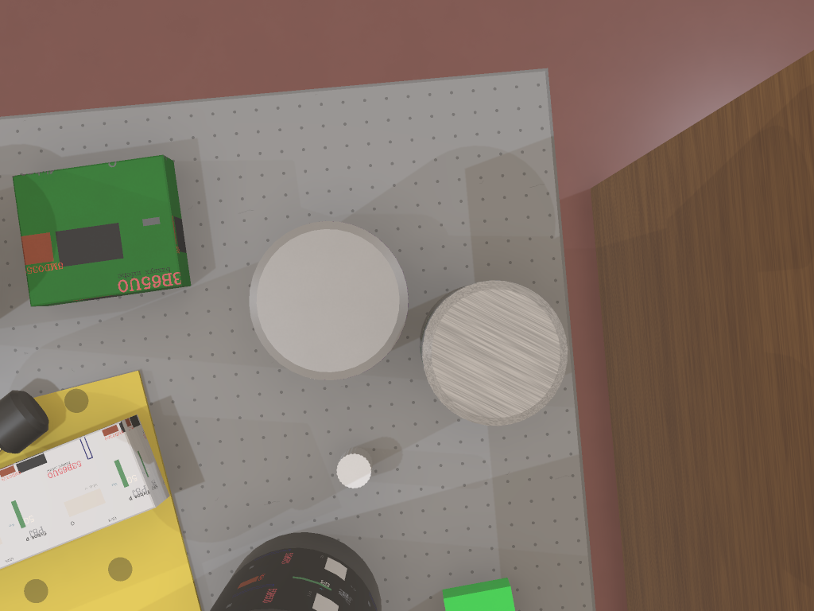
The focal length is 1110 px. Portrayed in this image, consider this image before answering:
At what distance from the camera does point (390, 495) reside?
621 millimetres

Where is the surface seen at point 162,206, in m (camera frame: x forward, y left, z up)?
(0.592, 0.131, 0.053)

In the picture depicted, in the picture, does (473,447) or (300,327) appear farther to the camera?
(473,447)

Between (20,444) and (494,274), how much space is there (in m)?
0.27

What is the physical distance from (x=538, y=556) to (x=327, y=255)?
22.6 cm

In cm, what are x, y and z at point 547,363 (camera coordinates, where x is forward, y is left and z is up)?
(49.9, -6.3, -2.6)

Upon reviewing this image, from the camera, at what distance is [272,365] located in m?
0.62

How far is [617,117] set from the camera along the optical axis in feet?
5.01

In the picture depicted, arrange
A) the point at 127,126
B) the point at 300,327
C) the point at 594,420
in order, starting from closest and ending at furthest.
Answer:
the point at 300,327, the point at 127,126, the point at 594,420

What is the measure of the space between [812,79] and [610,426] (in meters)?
0.89

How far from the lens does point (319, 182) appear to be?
0.62m

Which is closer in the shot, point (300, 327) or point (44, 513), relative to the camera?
point (300, 327)

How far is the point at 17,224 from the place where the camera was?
621 mm

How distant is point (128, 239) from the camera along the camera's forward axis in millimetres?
593

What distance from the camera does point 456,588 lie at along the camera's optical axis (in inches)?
24.33

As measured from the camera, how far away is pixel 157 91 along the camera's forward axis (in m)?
1.53

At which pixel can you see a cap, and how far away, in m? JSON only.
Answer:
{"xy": [354, 468], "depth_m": 0.595}

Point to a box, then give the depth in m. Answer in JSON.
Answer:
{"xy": [101, 231], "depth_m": 0.593}

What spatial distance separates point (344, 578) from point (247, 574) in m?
0.05
